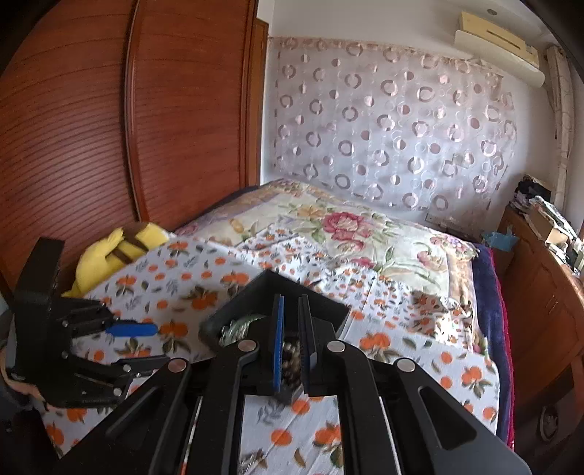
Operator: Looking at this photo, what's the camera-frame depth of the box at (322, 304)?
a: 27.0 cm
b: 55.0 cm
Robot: a
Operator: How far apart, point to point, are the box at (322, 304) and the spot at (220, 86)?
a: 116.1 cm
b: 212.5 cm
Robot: a
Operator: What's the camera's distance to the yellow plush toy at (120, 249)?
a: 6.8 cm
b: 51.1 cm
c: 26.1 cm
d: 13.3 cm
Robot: b
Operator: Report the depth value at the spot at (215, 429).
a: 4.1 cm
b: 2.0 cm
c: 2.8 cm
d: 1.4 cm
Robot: a
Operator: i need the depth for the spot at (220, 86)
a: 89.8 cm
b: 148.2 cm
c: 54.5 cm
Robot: a
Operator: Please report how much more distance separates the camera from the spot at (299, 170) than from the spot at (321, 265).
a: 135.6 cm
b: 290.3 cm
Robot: a
